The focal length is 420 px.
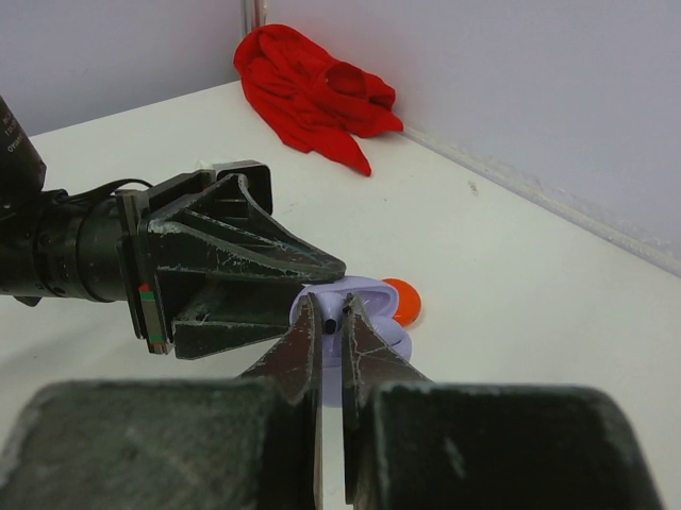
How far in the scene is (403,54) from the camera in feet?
1.833

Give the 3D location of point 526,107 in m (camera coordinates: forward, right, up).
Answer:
(0.480, 0.216, 0.173)

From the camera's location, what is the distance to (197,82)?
71.3cm

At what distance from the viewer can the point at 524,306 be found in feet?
1.312

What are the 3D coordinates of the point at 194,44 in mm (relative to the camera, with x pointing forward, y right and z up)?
(673, -239, 347)

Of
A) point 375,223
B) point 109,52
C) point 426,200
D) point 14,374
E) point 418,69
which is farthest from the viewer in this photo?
point 109,52

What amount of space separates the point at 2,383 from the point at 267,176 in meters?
0.247

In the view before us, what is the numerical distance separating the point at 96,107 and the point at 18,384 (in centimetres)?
46.8

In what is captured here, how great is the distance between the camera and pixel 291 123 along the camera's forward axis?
1.944 feet

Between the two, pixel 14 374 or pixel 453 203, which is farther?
pixel 453 203

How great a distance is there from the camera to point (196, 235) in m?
0.168

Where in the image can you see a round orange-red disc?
(403, 302)

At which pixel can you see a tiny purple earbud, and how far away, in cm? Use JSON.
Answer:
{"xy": [332, 322], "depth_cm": 11.8}

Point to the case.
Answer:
(384, 335)

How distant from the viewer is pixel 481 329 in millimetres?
375

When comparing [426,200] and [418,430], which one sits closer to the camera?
[418,430]

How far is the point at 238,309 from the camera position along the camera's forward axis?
0.183 meters

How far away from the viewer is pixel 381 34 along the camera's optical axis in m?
0.567

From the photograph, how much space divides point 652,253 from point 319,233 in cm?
37.2

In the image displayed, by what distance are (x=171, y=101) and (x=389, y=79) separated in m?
0.338
